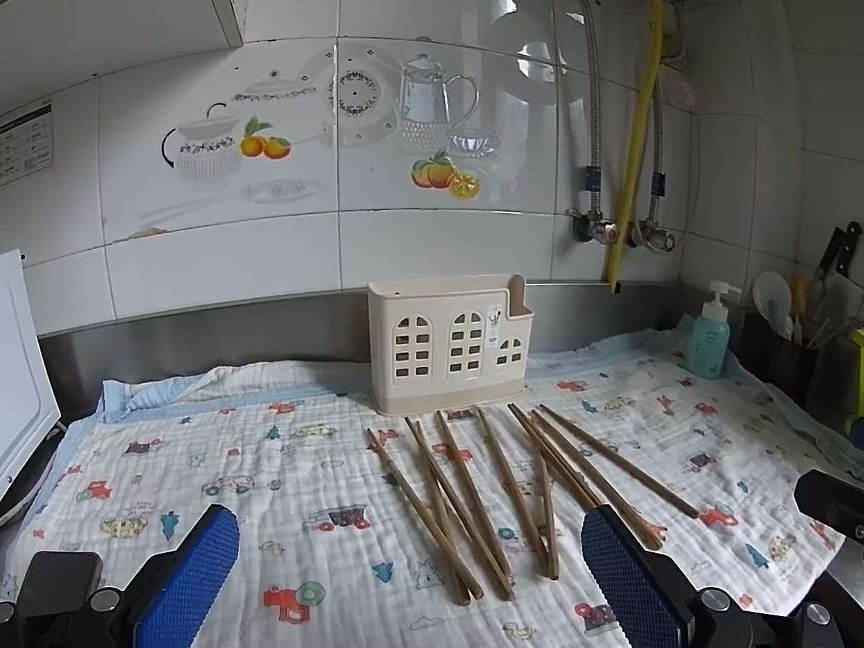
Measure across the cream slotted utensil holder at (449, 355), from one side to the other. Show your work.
Physical span: about 15.1 cm
Edges: (447, 278), (456, 406)
Apparent span = sqrt((456 - 447)^2 + (406 - 278)^2) = 128 px
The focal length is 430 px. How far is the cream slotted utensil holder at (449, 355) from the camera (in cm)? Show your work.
Depth = focal length * physical span / apparent span = 430 * 15.1 / 128 = 50.7 cm
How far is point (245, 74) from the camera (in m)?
0.41
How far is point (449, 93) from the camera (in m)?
0.48
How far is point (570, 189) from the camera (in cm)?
58.8
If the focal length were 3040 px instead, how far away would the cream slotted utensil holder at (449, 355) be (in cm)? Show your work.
Depth = focal length * physical span / apparent span = 3040 * 15.1 / 128 = 358.6 cm
